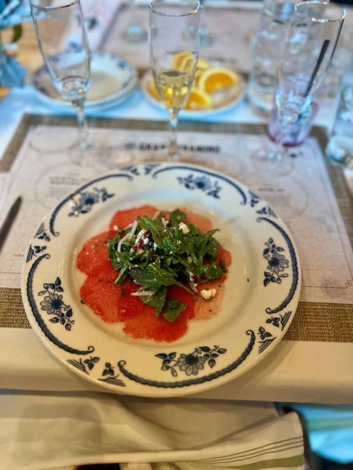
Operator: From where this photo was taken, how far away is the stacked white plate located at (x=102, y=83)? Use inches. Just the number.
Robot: 32.7
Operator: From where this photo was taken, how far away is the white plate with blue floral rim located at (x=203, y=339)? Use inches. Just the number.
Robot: 20.2
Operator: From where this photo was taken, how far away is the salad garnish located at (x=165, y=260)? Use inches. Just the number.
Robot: 21.5
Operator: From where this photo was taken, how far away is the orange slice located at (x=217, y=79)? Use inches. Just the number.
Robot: 31.4
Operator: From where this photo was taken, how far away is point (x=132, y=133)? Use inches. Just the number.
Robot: 30.0
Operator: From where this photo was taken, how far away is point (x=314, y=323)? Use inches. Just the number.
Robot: 21.5
